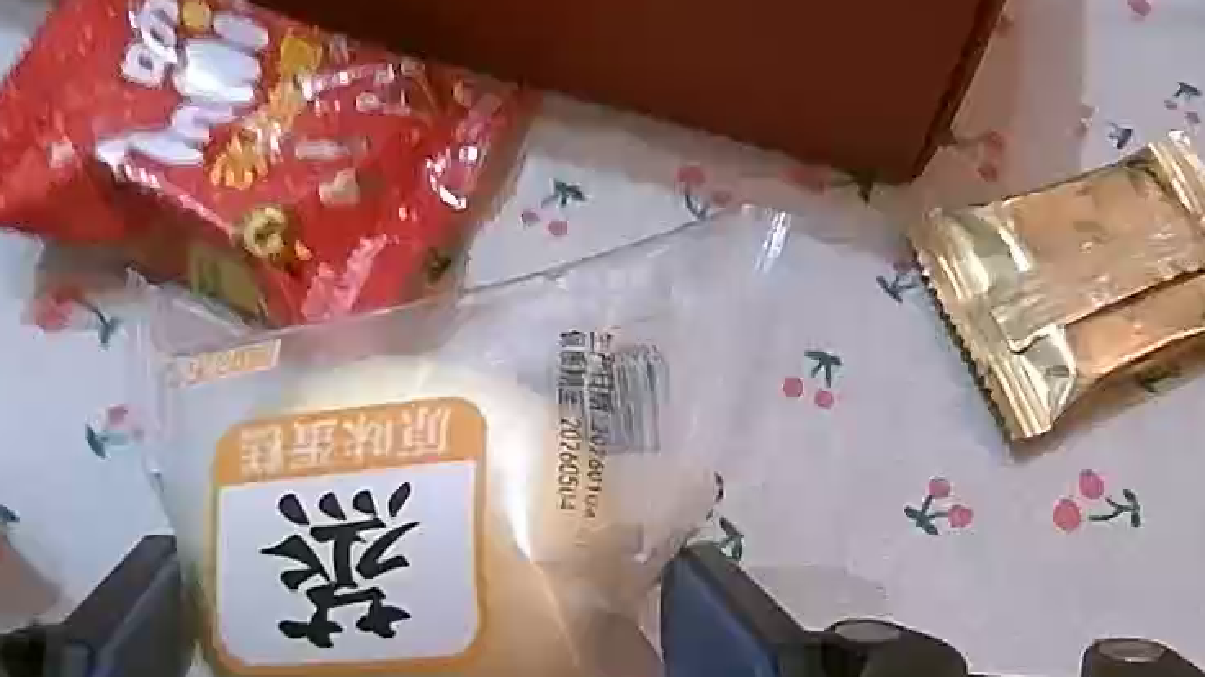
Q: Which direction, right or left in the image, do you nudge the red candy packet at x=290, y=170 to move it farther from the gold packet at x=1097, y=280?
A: Left
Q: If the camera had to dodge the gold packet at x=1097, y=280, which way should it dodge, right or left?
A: Left
